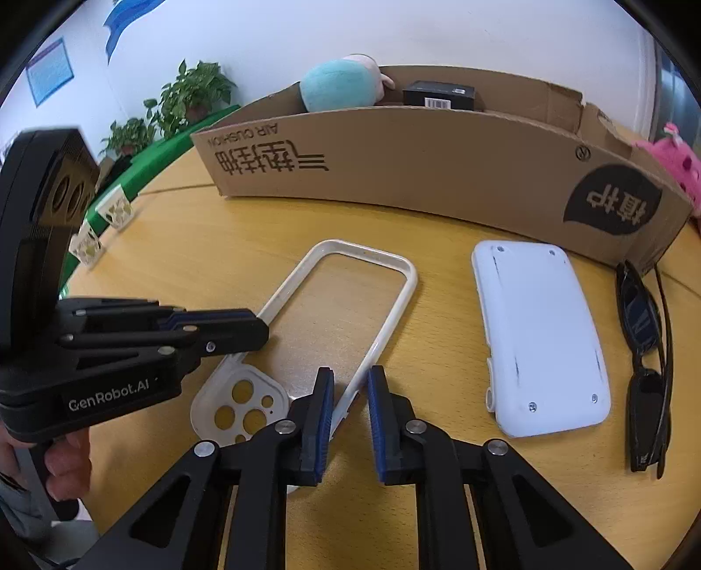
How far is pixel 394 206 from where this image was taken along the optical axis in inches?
7.35

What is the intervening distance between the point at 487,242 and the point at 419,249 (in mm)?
44

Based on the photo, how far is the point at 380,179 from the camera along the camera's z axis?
171 mm

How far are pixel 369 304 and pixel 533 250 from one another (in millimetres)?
96

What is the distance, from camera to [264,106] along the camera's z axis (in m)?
0.26

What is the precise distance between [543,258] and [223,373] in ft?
0.61

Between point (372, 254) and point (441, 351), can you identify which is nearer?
point (441, 351)

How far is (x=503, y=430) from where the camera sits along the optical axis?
8.5 cm

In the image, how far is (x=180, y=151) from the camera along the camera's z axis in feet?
2.62

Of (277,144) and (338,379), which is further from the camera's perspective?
(277,144)

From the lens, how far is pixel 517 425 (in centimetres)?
7.9

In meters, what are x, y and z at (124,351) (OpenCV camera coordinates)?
(-0.081, 0.017, 0.069)

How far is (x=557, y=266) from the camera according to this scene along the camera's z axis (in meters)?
0.11

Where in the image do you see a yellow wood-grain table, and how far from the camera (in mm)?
[175,272], 203 mm

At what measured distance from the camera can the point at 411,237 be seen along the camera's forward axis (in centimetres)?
16.6

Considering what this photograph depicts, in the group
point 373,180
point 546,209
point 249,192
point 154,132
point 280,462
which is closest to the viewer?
point 280,462

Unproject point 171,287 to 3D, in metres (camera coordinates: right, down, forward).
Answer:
(-0.156, -0.013, 0.195)

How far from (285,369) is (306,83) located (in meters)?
0.34
